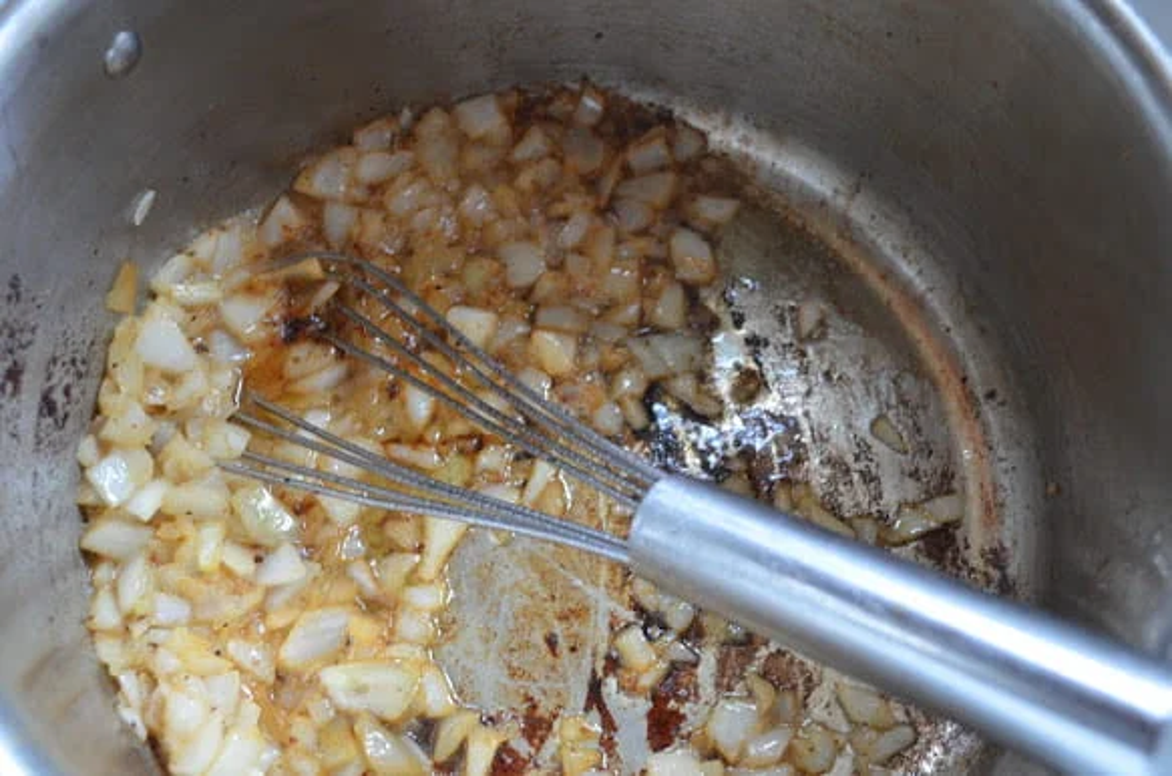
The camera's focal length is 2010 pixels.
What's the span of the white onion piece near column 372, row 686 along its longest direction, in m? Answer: 0.020m.
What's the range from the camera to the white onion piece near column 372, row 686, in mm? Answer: 435mm.
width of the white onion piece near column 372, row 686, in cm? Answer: 1.1cm.
